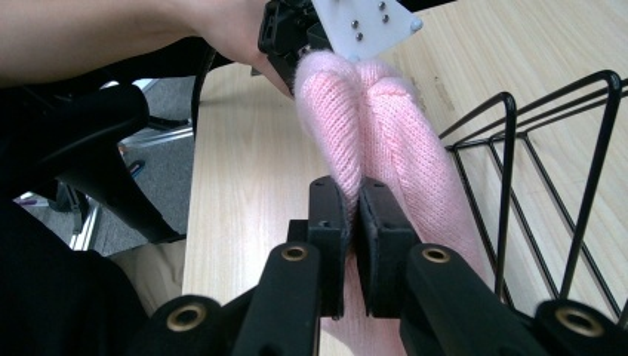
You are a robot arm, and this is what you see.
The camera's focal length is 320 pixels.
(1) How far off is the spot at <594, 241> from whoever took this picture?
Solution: Around 9.5 inches
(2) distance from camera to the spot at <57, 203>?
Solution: Around 48.9 inches
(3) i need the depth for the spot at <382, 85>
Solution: Around 4.8 inches
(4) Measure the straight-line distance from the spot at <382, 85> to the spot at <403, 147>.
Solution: Around 1.3 inches
